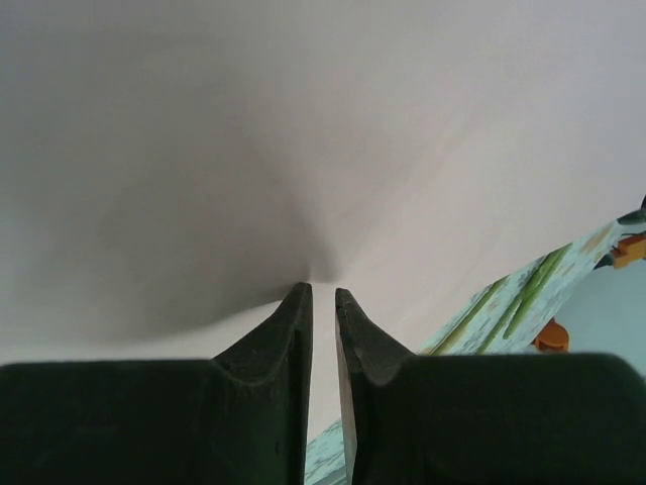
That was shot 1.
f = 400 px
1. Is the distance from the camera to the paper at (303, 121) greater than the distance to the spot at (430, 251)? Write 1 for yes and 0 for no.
0
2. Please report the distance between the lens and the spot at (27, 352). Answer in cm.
9.7
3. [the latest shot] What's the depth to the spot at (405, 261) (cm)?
18.9
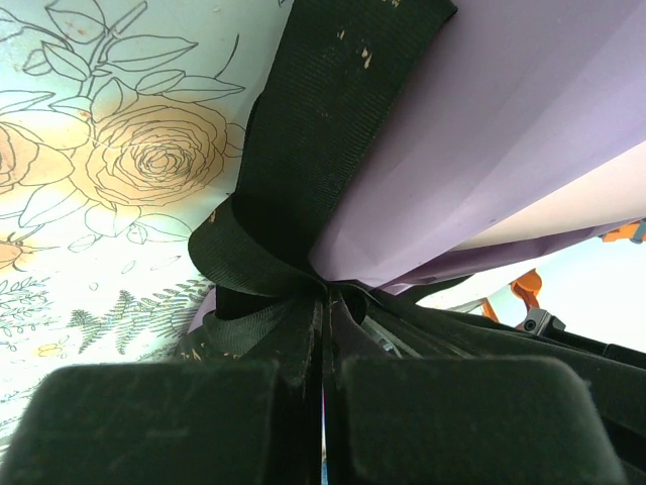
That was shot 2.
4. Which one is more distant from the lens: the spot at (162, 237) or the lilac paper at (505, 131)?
spot at (162, 237)
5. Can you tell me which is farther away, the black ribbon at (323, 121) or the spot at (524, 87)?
black ribbon at (323, 121)
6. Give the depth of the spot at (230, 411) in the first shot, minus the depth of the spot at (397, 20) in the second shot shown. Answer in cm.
-4.1
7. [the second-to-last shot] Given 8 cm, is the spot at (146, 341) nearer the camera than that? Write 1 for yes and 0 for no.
0
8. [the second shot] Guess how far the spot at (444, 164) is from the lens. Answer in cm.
9.7
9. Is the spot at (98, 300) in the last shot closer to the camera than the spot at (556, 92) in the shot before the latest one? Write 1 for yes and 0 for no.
1
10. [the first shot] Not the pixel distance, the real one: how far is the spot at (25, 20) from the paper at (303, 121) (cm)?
6.3
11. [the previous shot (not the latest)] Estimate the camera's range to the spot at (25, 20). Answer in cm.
6.2
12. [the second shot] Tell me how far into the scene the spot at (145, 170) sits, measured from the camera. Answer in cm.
10.8
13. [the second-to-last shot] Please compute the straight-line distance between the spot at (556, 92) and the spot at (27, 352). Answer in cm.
22.4
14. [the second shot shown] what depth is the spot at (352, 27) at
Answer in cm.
8.7
